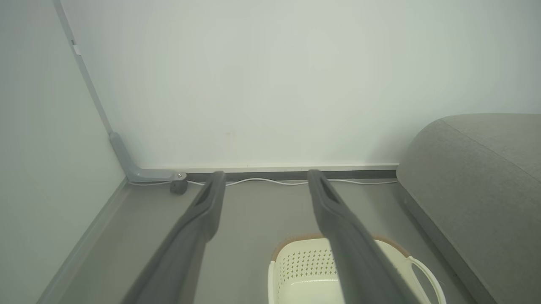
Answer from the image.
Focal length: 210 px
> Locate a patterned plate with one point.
Patterned plate not visible
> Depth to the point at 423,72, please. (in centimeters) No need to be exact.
60
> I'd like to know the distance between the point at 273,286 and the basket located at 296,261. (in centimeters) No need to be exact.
13
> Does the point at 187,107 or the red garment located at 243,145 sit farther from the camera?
Red garment not visible
